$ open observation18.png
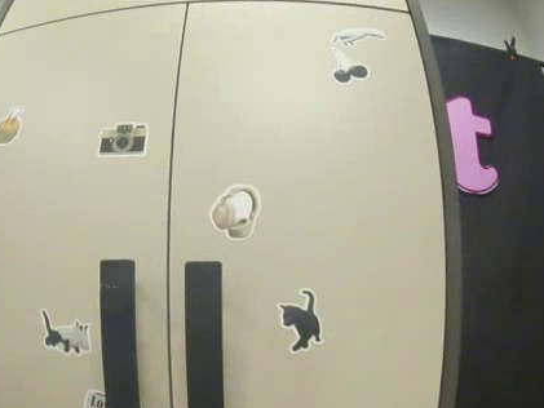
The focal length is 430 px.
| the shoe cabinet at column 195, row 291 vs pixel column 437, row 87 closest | the shoe cabinet at column 195, row 291 |
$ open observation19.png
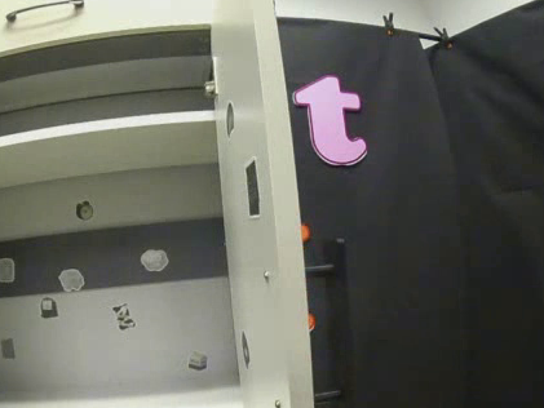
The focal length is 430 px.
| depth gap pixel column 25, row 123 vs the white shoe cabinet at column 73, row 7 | 0.22m |
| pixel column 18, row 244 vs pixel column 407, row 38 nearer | pixel column 18, row 244 |
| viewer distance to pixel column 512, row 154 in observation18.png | 1.08m |
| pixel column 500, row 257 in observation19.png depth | 0.98m |
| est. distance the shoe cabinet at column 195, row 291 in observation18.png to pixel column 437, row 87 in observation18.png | 0.35m |
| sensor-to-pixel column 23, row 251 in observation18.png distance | 0.35m |
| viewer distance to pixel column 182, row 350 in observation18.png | 0.34m |
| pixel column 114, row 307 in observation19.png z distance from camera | 0.68m |
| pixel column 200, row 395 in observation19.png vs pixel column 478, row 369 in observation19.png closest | pixel column 200, row 395 in observation19.png |
